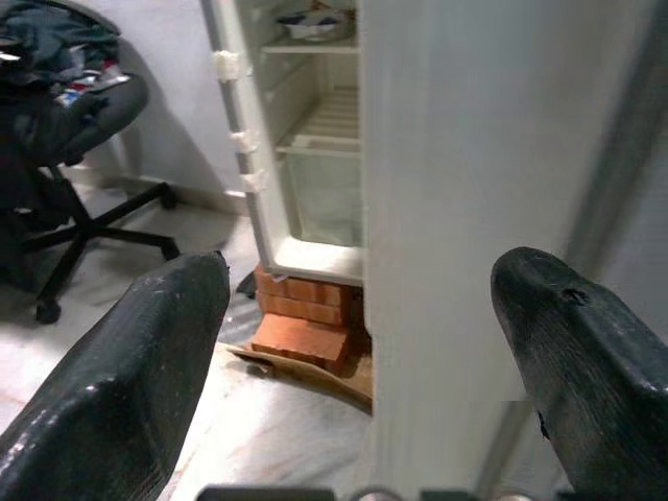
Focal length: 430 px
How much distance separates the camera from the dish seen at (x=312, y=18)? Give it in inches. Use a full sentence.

The camera sees the dish seen at (x=312, y=18) at a depth of 27.0 in.

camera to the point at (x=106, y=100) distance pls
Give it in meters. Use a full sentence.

Along the camera's viewing axis, the point at (x=106, y=100) is 1.002 m out.

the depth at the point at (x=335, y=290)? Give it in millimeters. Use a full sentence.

The point at (x=335, y=290) appears at a camera distance of 882 mm.

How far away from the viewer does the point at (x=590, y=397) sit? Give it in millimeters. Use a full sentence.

The estimated depth of the point at (x=590, y=397) from the camera is 67 mm.

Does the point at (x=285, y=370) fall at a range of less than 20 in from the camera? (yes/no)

No.

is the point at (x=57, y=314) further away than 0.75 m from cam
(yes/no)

Yes.

